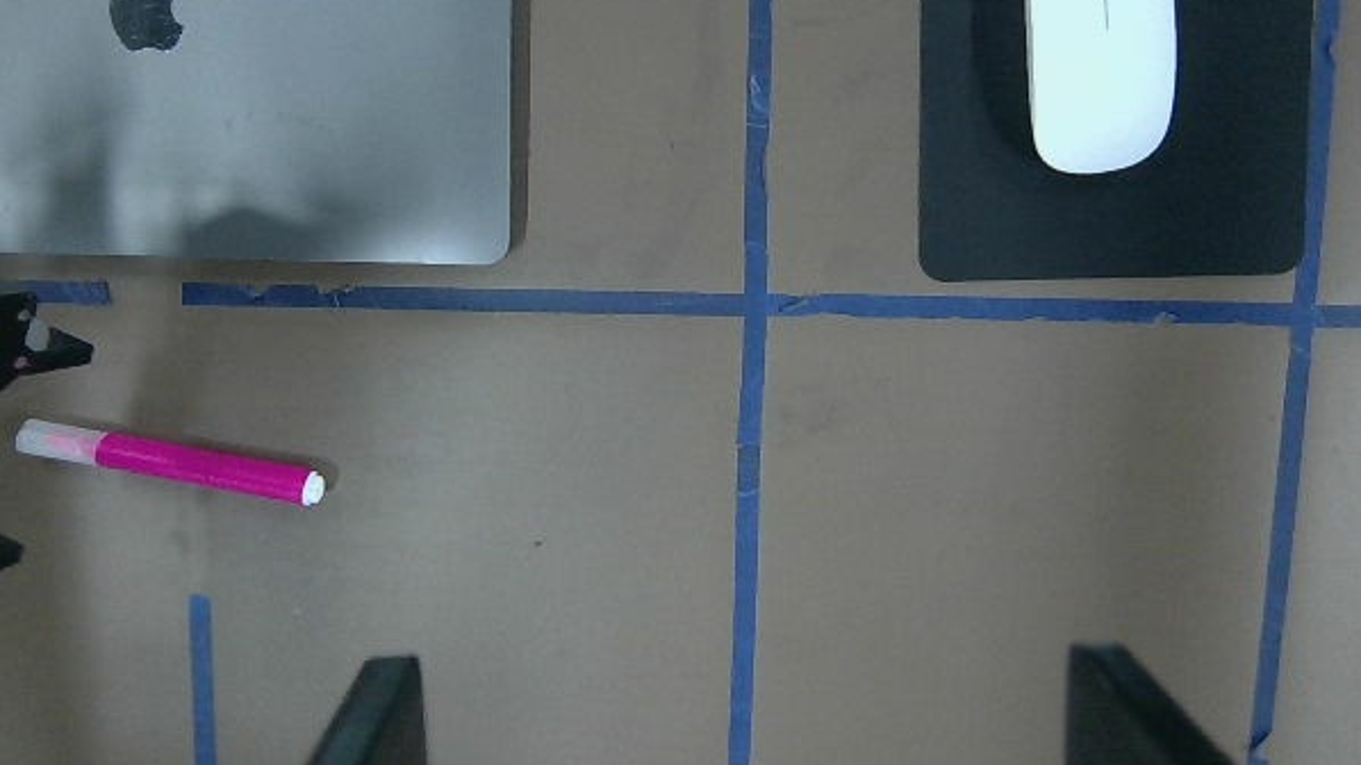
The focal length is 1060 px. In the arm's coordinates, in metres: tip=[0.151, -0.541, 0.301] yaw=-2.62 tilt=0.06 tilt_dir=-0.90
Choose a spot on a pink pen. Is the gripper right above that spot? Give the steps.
Pink pen: pixel (278, 481)
Going straight down, the gripper lands at: (696, 387)
Gap right in the picture: about -0.183 m
Gap up in the picture: about -0.036 m
Picture right, in the arm's axes = (cos(yaw), sin(yaw)) = (cos(-2.62), sin(-2.62)) = (-0.867, -0.498)
Picture up, in the arm's axes = (-sin(yaw), cos(yaw)) = (0.498, -0.867)
Move = gap right * picture right + gap up * picture up = -0.183 * (-0.867, -0.498) + (-0.036) * (0.498, -0.867) = (0.141, 0.122) m
New position = tip + move = (0.151, -0.541) + (0.141, 0.122) = (0.292, -0.419) m
Length of the move = sqrt(0.141^2 + 0.122^2) = 0.186 m
Lined up (within 0.02 m)? 0.186 >= 0.02, so no
